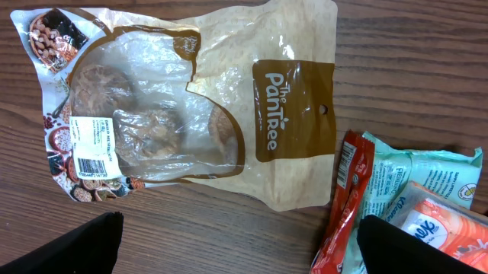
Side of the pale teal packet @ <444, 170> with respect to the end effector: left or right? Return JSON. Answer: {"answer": "right"}
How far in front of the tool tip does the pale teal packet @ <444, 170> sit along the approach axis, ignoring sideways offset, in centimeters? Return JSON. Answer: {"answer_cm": 6.3}
